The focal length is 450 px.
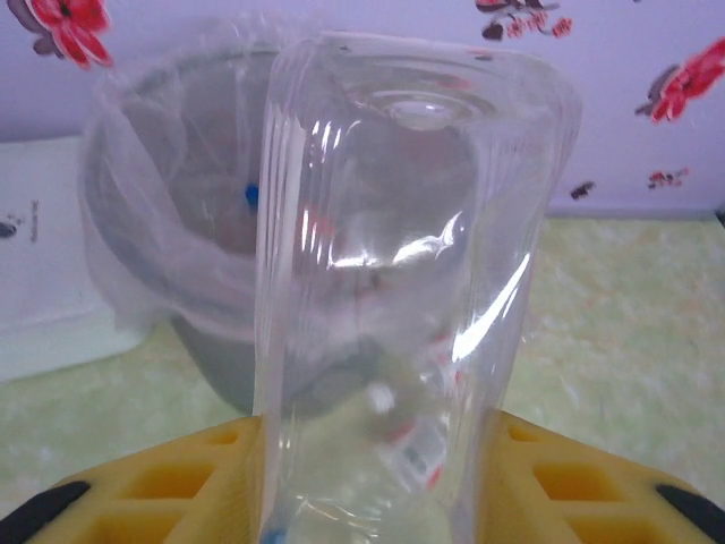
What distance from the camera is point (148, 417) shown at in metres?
0.46

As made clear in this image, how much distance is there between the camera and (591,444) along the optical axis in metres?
0.51

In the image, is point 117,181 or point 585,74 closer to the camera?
point 117,181

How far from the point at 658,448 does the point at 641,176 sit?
0.42 metres

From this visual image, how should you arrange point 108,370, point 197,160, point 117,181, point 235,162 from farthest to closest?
1. point 108,370
2. point 235,162
3. point 197,160
4. point 117,181

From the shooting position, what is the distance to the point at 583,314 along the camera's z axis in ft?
2.01

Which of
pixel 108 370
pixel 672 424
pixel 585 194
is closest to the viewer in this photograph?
pixel 108 370

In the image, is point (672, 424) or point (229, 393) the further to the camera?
point (672, 424)

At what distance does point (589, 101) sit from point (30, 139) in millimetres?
706

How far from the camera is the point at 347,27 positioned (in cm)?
46.9

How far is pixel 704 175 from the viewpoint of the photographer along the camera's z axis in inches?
28.24

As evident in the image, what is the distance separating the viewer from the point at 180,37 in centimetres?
45.8

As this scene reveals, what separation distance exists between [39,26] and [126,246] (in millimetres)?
355

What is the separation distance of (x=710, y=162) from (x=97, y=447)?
917mm

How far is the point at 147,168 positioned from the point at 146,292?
82 millimetres

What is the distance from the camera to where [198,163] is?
38.5 centimetres

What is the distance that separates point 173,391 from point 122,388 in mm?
53

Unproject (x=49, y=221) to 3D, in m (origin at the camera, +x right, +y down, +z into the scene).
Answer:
(-0.325, -0.052, 0.456)

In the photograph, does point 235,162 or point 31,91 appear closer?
point 235,162

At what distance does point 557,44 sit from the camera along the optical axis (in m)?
0.51

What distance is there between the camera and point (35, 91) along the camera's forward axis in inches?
19.21

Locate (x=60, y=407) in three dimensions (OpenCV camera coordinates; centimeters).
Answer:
(-30.7, 13.8, 44.8)

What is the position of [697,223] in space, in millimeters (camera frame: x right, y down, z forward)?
(570, -81, 750)
